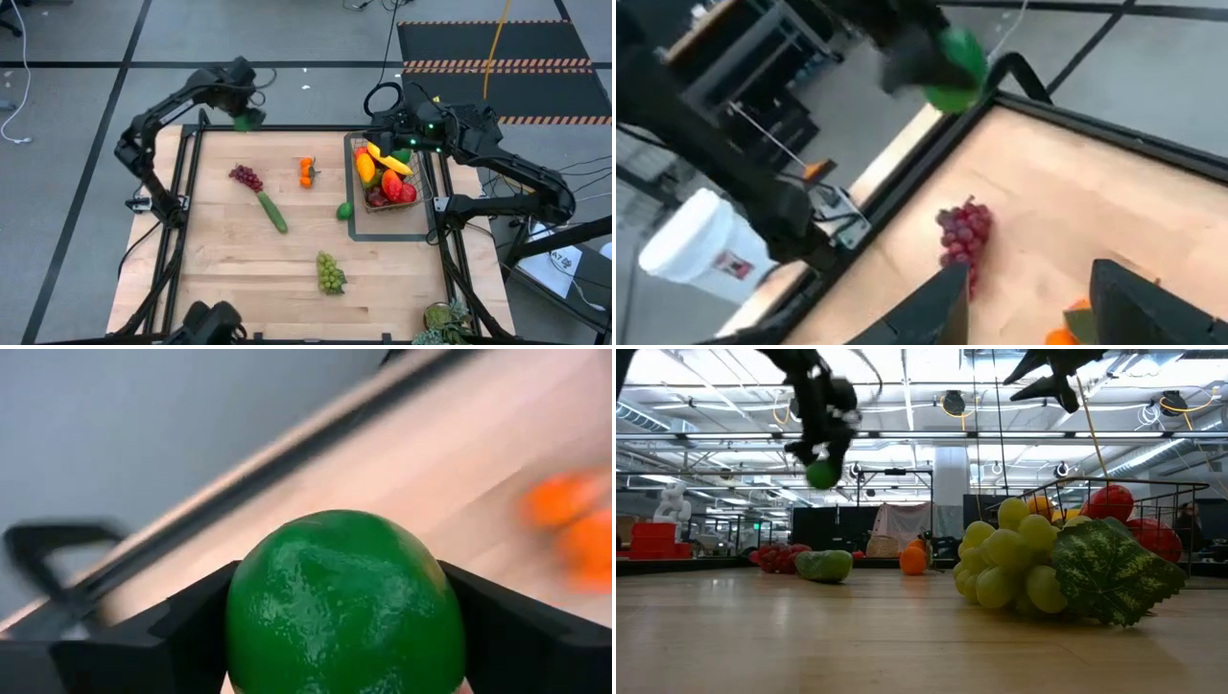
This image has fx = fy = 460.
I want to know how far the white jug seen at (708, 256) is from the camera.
7.3 ft or so.
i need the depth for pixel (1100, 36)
Depth: 7.0 ft.
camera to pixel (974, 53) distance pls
About 1.5 ft.
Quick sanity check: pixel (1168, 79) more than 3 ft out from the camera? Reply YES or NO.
YES.
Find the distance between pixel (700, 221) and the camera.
Around 7.2 ft.
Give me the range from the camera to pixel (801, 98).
It's 14.7 ft away.
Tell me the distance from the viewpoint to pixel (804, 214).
Roughly 2.3 ft.
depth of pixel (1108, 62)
The camera is 6.5 ft from pixel (1108, 62).
